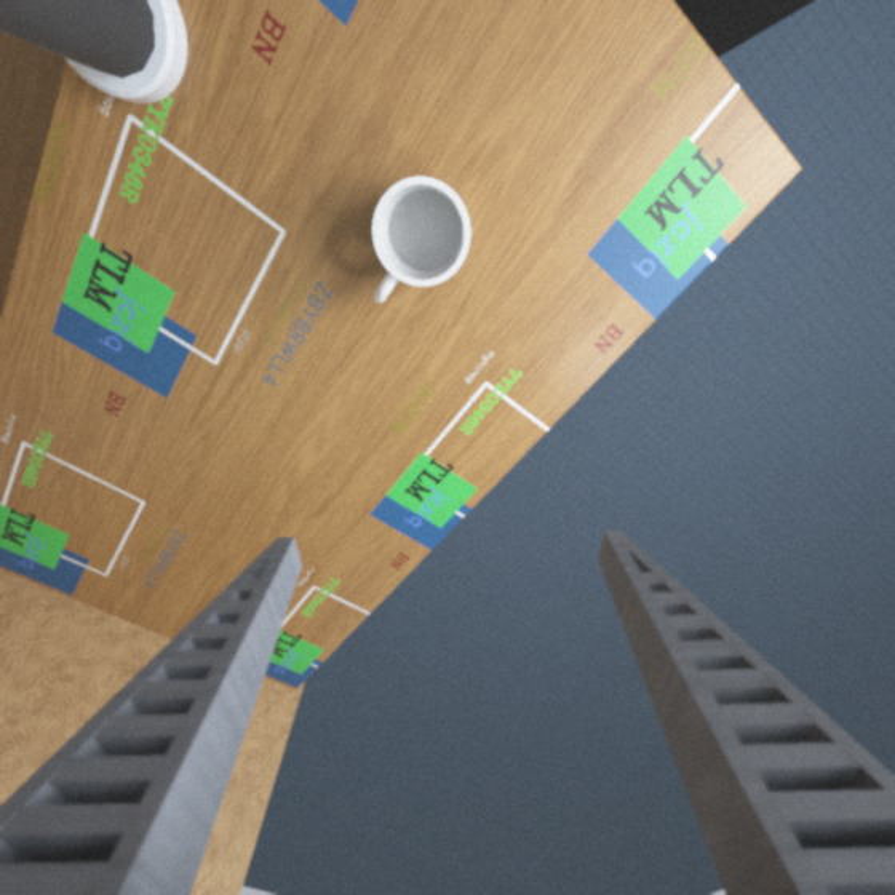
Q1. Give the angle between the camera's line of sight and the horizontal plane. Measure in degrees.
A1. 62°

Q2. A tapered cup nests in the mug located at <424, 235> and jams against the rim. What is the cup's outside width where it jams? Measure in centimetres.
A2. 6 cm

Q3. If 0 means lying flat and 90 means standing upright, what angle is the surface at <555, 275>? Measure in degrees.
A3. 0°

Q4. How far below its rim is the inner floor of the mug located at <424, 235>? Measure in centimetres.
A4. 6 cm

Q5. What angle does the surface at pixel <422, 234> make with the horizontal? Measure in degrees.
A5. 0°

